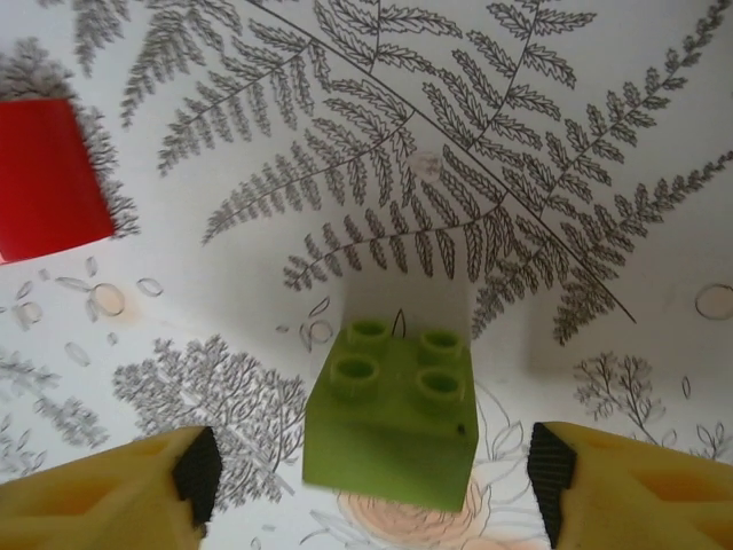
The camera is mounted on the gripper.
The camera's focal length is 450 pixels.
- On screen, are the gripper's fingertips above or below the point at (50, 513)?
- In the picture, the gripper's fingertips are above the point at (50, 513).
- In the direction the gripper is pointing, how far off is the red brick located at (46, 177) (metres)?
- I'd say 0.027 metres.
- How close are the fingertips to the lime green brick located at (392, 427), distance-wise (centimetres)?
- Close to 1.7 centimetres.
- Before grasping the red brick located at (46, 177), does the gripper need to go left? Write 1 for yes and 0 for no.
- 1
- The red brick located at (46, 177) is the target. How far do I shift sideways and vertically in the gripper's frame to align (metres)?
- Move the gripper 0.071 metres to the left and 0.050 metres up.
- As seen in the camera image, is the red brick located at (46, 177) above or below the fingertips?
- In the camera image, the red brick located at (46, 177) is above the fingertips.
